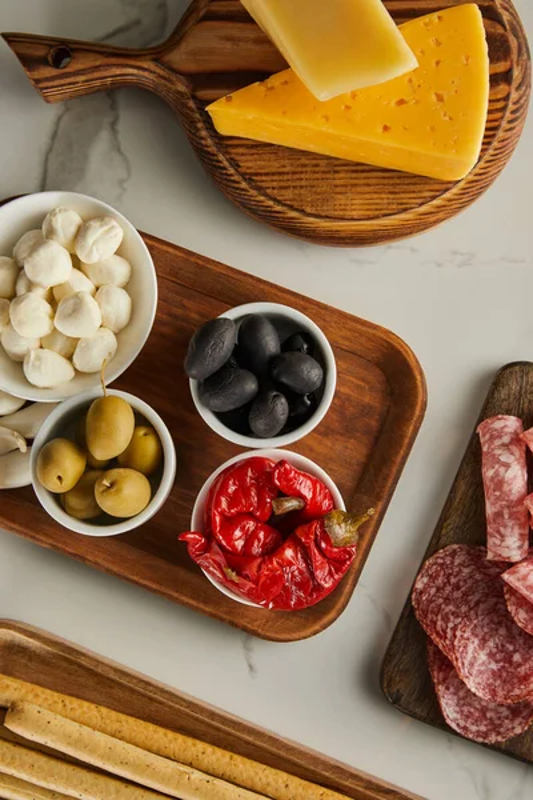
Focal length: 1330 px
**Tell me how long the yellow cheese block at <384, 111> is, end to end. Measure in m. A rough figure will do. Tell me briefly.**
About 0.13 m, I think.

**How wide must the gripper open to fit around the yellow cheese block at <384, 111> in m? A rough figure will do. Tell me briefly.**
0.07 m

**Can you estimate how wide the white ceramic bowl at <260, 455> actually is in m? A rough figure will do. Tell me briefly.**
I'd estimate 0.07 m.

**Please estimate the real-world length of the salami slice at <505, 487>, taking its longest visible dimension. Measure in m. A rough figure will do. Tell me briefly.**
Maybe 0.07 m.

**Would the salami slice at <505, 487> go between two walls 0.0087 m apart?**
nope

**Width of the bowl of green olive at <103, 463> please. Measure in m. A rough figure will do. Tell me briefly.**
About 0.07 m across.

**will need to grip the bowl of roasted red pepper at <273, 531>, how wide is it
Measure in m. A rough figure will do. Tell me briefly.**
It's about 0.08 m across.

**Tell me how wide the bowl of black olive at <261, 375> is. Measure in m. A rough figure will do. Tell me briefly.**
Probably around 0.07 m.

